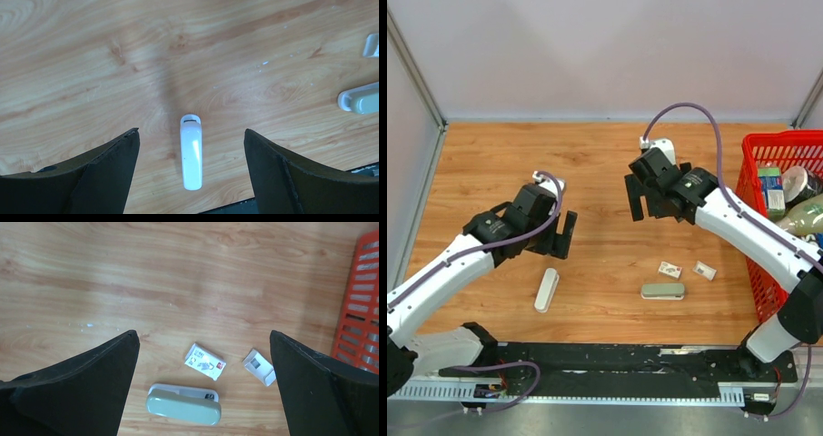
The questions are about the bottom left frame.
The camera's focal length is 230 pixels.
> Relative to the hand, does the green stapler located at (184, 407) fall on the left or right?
Confirmed: left.
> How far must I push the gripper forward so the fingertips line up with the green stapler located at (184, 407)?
0.9 cm more.
